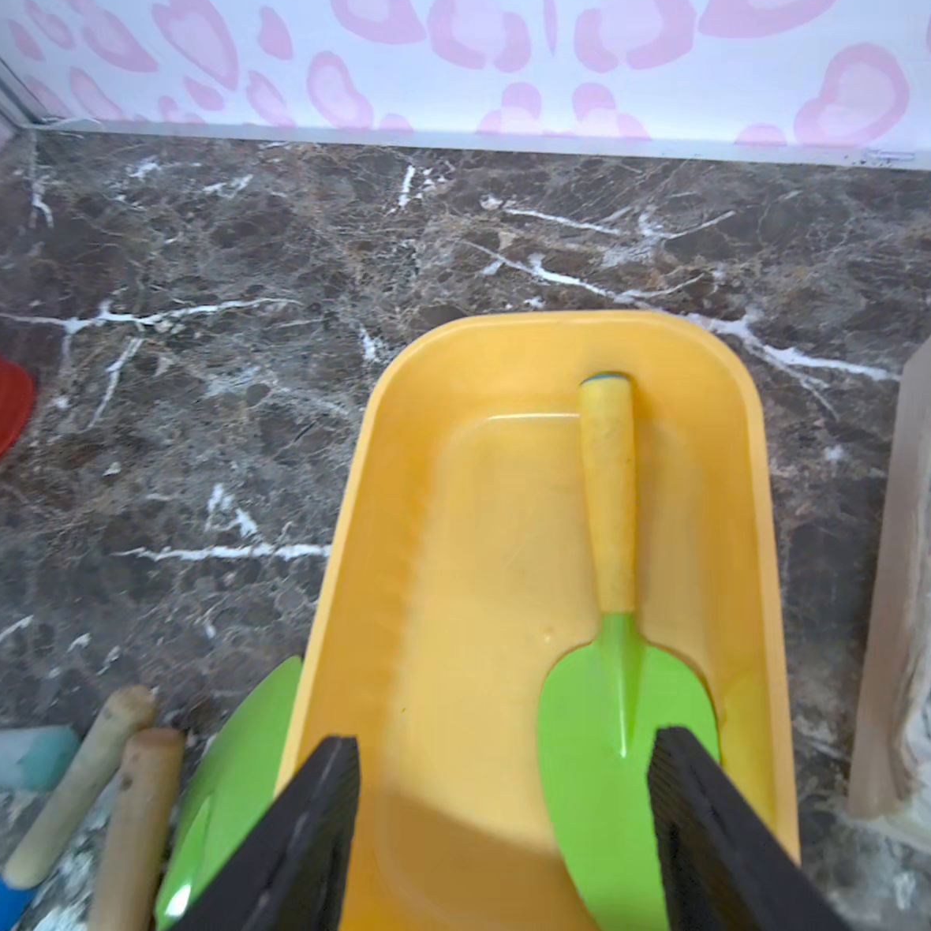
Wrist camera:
Prompt: For the shovel located at <609, 547>, what's the left/right correction for the gripper?
Response: Roughly 5.0 centimetres right.

Prompt: In order to align with the storage box located at <398, 498>, should the arm translate left or right?
Response: Left, no doubt.

Prompt: The shovel located at <609, 547>: how far in front of the fingers, along the direction the hand points?
Response: The shovel located at <609, 547>: 13.4 centimetres.

Prompt: How much more forward travel do the fingers need to be level with the storage box located at <398, 498>?
Response: Still 15.6 centimetres.

